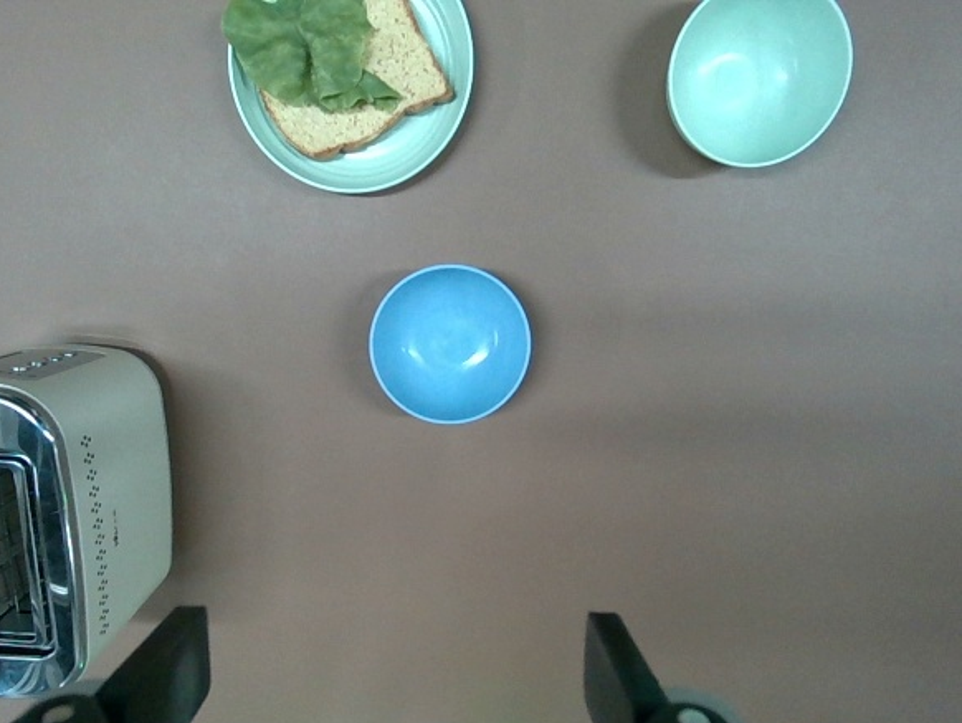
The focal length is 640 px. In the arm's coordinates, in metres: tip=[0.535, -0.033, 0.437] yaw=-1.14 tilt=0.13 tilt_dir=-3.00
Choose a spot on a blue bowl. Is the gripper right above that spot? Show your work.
Blue bowl: pixel (450, 330)
Where the gripper would land: (444, 372)
Offset right in the picture ≈ 0.006 m
Offset up in the picture ≈ 0.039 m
Picture right, in the arm's axes = (cos(yaw), sin(yaw)) = (cos(-1.14), sin(-1.14)) = (0.418, -0.909)
Picture up, in the arm's axes = (-sin(yaw), cos(yaw)) = (0.909, 0.418)
Move = offset right × picture right + offset up × picture up = 0.006 × (0.418, -0.909) + 0.039 × (0.909, 0.418) = (0.038, 0.011) m
New position = tip + move = (0.535, -0.033) + (0.038, 0.011) = (0.573, -0.022) m
Distance to move = √(0.038² + 0.011²) = 0.040 m
Lined up (within 0.02 m)? 0.040 ≥ 0.02, so no
